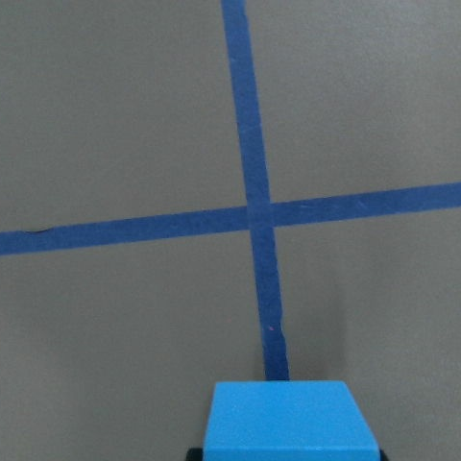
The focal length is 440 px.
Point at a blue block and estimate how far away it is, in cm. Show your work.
Location: (271, 420)
Edges: (208, 421), (365, 421)
Size in the image = 365 - 208 = 157 px
Physical size ≈ 4.7 cm
Distance = focal length * physical size / size in the image = 440 * 4.7 / 157 = 13.2 cm
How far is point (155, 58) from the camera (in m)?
0.19
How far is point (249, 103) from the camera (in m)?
0.18
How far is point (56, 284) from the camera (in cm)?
19.3
